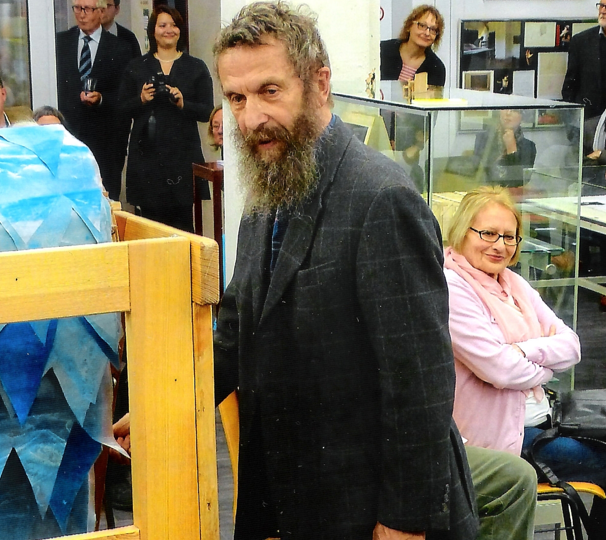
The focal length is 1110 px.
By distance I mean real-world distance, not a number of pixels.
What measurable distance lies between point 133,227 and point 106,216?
184 mm

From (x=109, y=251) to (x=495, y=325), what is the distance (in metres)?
1.82

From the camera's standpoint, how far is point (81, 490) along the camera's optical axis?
1.27 metres

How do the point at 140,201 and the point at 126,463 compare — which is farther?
the point at 140,201

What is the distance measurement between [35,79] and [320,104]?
4.96 m

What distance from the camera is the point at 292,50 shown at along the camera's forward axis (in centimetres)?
172

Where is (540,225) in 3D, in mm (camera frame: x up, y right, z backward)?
(142, 763, -3612)

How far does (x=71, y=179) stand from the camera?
1239mm

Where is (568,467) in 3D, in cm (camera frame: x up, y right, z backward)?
(-52, 69, -293)

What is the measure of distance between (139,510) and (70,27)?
5.58 m

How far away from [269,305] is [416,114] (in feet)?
5.48

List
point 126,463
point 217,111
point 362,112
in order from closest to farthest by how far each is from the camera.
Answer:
point 126,463, point 362,112, point 217,111

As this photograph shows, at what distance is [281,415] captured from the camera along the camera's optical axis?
1.79 metres

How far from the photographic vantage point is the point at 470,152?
3.45 metres

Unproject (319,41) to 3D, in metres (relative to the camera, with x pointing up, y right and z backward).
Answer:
(0.36, 0.03, -1.78)

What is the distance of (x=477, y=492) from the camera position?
2593mm

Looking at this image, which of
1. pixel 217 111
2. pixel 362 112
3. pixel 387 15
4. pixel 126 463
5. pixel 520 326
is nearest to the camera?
pixel 126 463

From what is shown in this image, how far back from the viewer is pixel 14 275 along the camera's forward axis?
1.13 m

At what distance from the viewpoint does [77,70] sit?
6.36 meters

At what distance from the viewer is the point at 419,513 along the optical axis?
5.71 ft

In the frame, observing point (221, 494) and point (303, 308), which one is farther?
point (221, 494)

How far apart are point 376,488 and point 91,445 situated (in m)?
0.65

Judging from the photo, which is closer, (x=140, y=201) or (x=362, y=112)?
(x=362, y=112)
